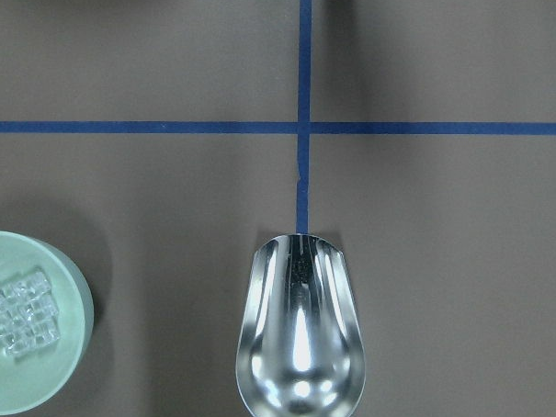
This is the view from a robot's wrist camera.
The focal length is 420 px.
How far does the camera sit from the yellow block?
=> I can't find the yellow block in this picture.
